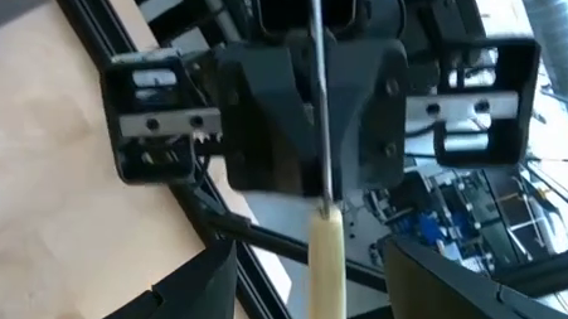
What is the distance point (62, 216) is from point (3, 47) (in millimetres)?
157

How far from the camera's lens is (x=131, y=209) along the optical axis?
0.411 m

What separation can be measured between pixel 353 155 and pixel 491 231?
16.764 ft

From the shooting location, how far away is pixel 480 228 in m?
4.661

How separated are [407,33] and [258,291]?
0.417m

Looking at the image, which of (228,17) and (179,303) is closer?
(179,303)

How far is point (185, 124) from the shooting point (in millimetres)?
183

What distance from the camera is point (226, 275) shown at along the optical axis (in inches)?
3.41

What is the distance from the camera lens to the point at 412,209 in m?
4.860

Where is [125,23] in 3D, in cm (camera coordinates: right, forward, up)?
(-21.2, 54.2, 18.1)

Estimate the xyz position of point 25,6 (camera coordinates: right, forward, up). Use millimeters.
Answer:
(-185, 288, 109)

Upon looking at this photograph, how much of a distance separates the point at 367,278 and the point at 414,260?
0.422 metres

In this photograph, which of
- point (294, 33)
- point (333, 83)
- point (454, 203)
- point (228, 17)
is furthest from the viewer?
point (454, 203)

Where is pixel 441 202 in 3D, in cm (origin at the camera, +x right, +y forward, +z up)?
(182.4, 477.8, -50.1)

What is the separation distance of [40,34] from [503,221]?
16.445 feet

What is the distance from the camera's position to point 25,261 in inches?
11.08

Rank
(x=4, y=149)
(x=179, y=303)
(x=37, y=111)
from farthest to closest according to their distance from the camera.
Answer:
(x=37, y=111), (x=4, y=149), (x=179, y=303)

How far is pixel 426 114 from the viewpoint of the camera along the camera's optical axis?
18.2 cm

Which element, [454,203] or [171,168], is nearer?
[171,168]

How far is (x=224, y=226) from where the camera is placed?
0.502 metres

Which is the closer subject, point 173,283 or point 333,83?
point 173,283

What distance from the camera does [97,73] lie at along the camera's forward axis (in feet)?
1.485

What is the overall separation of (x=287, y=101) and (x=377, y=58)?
1.62 inches
